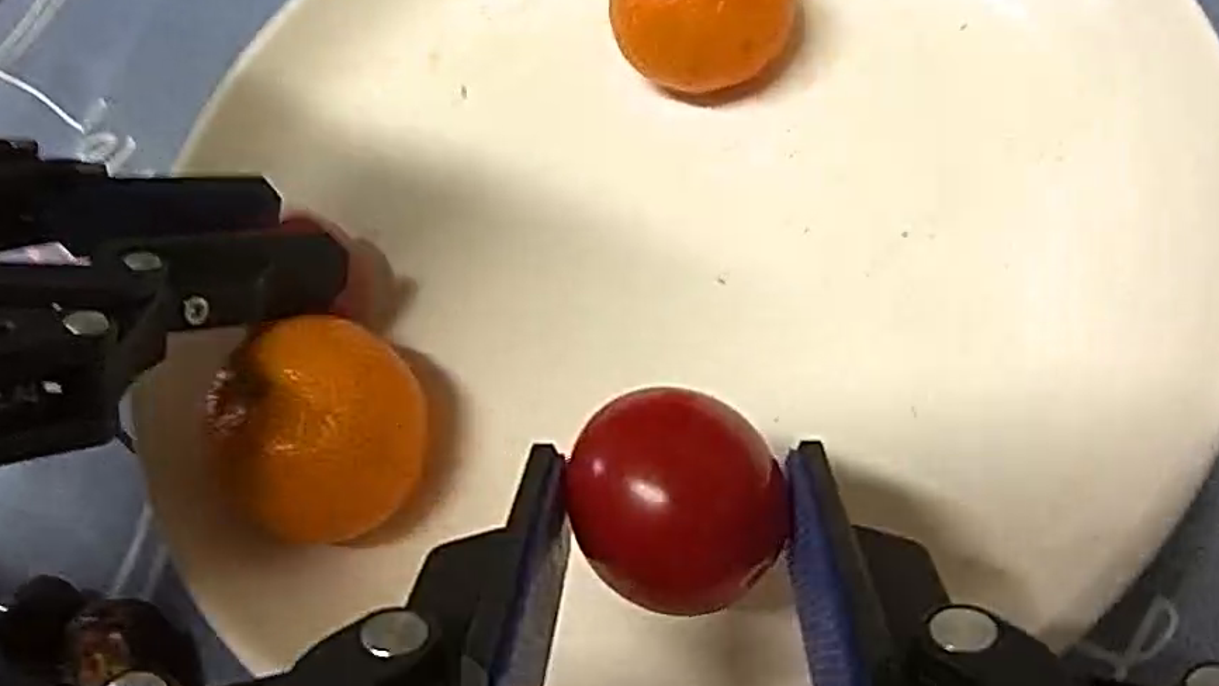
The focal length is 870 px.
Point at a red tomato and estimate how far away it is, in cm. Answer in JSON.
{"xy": [676, 496], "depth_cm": 10.7}
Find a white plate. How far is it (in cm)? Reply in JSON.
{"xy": [973, 249], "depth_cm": 17.0}
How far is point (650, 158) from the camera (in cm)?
20.6
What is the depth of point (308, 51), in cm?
23.5
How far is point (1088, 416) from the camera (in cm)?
13.7
